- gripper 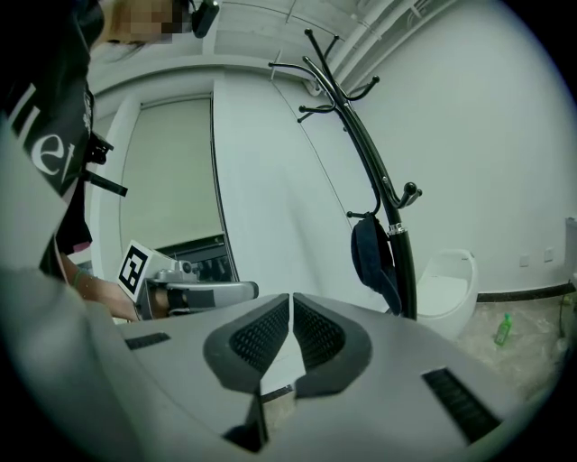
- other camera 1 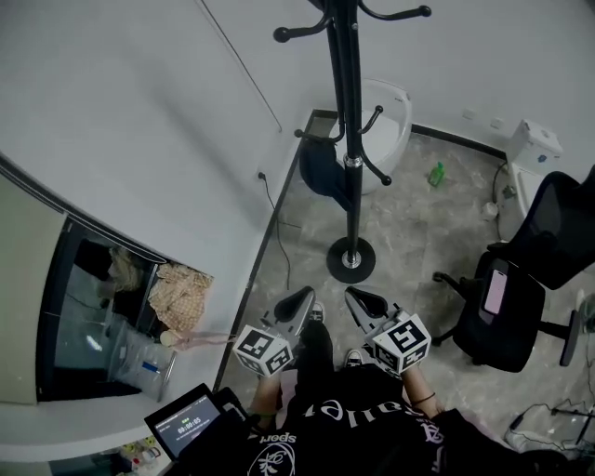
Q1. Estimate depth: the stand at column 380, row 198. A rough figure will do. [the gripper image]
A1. Somewhere near 33cm.

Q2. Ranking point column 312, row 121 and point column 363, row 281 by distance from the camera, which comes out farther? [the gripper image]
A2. Looks like point column 312, row 121.

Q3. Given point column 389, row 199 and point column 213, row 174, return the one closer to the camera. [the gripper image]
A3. Looks like point column 389, row 199.

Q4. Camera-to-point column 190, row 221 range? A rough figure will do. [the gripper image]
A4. Roughly 80cm from the viewpoint.

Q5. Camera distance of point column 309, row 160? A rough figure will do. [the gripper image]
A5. 99cm from the camera.

